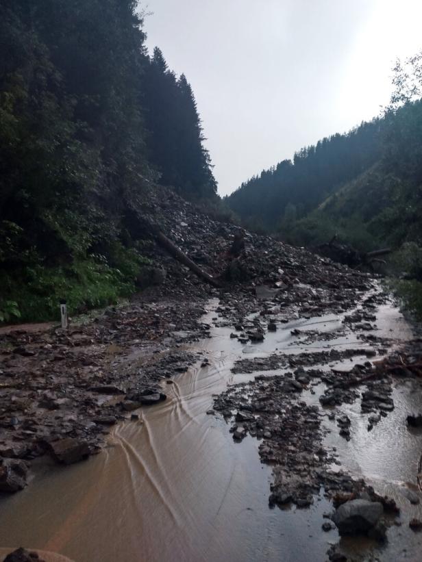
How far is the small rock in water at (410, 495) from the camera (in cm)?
392.0
